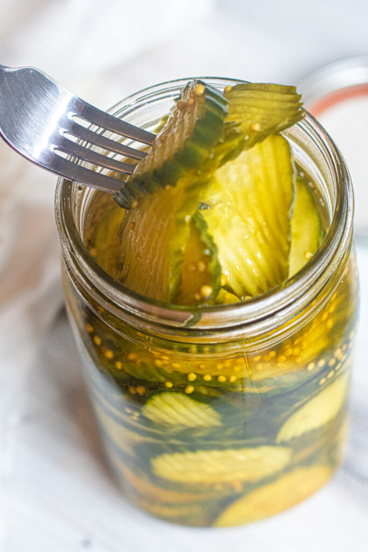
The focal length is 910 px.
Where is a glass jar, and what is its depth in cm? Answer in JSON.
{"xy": [217, 363], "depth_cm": 28.7}
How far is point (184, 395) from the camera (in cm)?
29.3
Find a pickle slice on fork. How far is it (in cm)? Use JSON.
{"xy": [180, 143], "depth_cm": 25.6}
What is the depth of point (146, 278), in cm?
28.0
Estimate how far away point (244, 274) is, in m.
0.28
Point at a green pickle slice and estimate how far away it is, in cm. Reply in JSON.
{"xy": [253, 215], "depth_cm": 27.9}
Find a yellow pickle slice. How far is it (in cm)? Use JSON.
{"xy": [222, 465], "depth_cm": 33.5}
